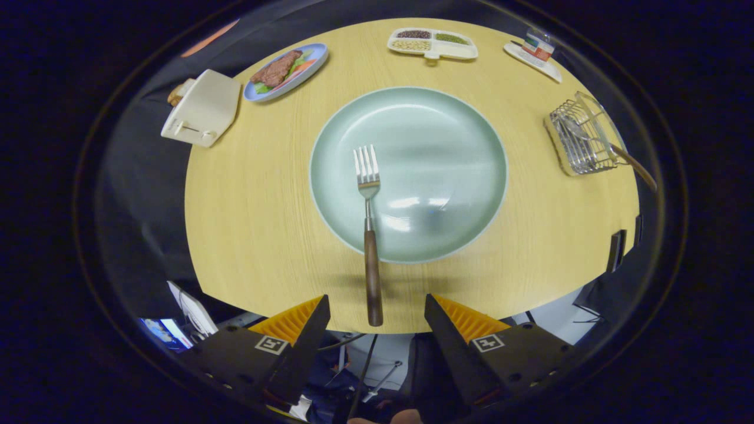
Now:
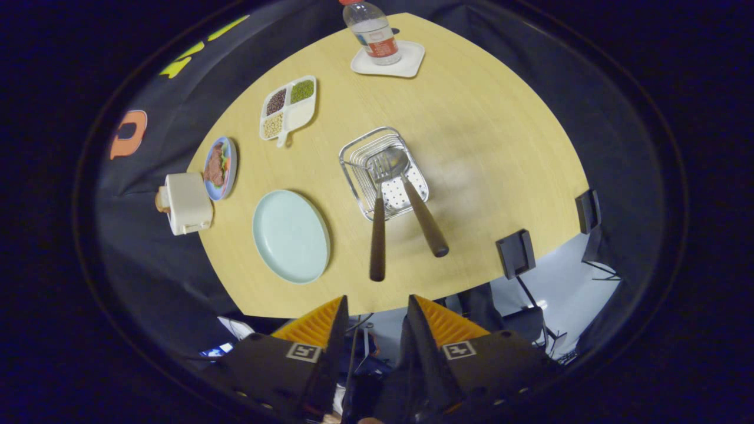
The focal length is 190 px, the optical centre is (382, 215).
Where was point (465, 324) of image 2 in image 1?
on the gripper
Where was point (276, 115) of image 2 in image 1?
[416, 40]
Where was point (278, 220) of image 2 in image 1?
[386, 134]
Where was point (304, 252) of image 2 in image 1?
[425, 201]
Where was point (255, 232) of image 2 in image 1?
[319, 141]
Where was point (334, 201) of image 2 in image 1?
[504, 138]
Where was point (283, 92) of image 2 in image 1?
[423, 32]
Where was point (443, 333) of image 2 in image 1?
on the gripper
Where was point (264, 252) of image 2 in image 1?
[318, 184]
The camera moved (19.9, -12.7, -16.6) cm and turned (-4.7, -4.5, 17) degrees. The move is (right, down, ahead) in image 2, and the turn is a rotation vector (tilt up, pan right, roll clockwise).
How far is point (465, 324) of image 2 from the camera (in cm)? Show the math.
In image 1: it moves with the camera, so can't triangulate
Estimated depth ≈ 8.6 cm
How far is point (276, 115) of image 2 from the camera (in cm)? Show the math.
In image 1: (416, 40)
Lens distortion: too large to triangulate
Estimated depth ≈ 31.3 cm
